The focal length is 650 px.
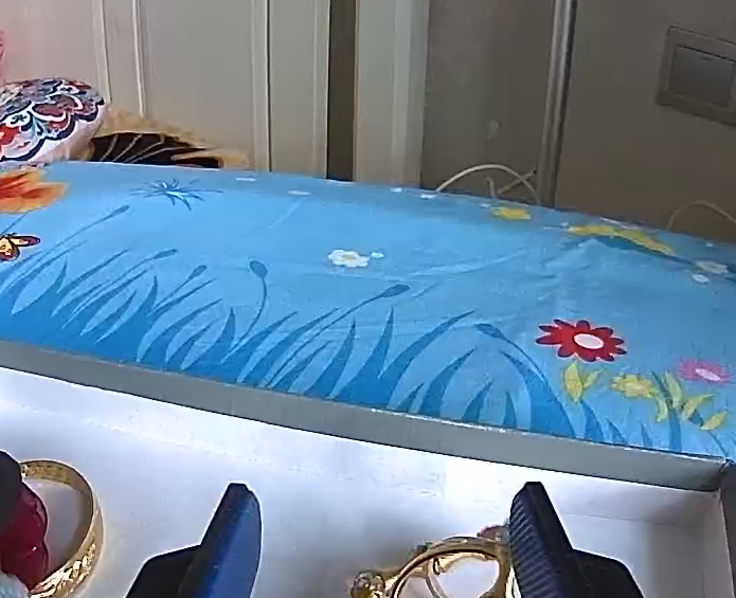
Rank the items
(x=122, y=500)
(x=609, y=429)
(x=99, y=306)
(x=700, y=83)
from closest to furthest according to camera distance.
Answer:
(x=122, y=500) → (x=609, y=429) → (x=99, y=306) → (x=700, y=83)

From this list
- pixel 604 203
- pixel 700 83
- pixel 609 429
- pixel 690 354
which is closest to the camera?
pixel 609 429

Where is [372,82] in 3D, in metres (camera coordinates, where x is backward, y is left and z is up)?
(-0.719, -0.004, 0.248)

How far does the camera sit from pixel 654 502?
18.7 cm

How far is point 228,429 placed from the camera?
21.3 cm

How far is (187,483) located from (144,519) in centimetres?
2.0

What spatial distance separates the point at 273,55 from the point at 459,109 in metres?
0.244

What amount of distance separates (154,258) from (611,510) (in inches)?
10.41

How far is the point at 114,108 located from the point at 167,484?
90.5 cm

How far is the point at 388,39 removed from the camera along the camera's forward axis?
687 millimetres

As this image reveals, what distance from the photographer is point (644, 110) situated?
64.6 centimetres

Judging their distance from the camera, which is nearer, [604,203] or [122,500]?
[122,500]

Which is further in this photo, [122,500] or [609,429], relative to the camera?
[609,429]

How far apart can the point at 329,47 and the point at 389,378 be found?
1.981ft

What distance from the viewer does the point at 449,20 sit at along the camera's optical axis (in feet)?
2.319

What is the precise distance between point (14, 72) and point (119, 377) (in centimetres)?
111.2

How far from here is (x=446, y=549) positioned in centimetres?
17.3

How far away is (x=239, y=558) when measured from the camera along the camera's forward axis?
0.101 m

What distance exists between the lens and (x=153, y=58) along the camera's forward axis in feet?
2.892

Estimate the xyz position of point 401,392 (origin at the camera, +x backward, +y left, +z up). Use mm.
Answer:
(-259, -14, -37)

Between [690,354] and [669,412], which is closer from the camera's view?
[669,412]

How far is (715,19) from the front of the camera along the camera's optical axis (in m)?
0.562

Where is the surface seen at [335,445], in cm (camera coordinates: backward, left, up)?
(-20.6, 1.1, -4.7)
